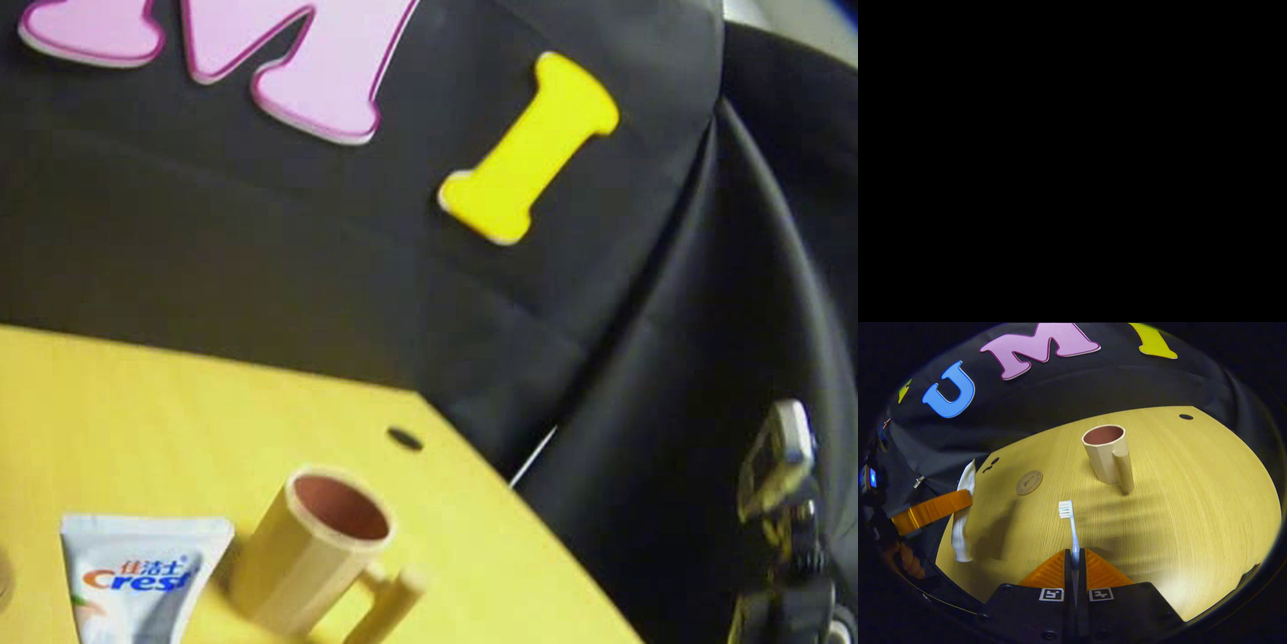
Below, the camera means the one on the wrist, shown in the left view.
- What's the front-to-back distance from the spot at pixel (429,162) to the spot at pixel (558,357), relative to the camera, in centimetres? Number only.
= 36.3
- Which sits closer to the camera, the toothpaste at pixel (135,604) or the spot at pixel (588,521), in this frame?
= toothpaste at pixel (135,604)
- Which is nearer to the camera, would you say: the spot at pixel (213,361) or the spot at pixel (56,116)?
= spot at pixel (56,116)
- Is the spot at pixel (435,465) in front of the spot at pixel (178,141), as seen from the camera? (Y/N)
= N.
